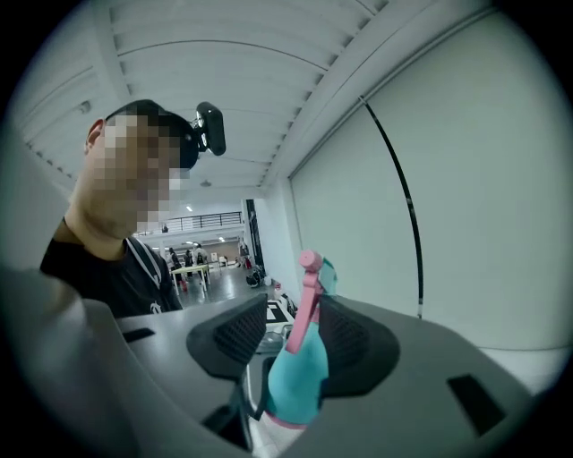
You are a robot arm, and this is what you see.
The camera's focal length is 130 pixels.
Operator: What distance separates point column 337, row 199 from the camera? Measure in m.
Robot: It's roughly 1.51 metres from the lens.
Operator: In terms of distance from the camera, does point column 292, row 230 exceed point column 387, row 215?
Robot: yes
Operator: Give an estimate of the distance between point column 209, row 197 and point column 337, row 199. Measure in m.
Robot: Best guess: 2.75 metres.
